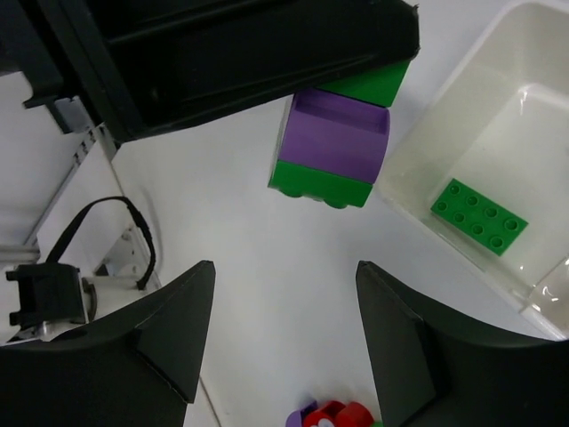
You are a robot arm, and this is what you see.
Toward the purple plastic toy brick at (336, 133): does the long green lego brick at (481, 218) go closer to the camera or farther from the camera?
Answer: closer
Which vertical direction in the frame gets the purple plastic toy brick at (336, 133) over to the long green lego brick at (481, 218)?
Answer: down
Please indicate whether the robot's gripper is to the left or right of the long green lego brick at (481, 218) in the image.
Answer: left
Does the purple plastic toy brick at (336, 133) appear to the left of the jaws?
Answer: no
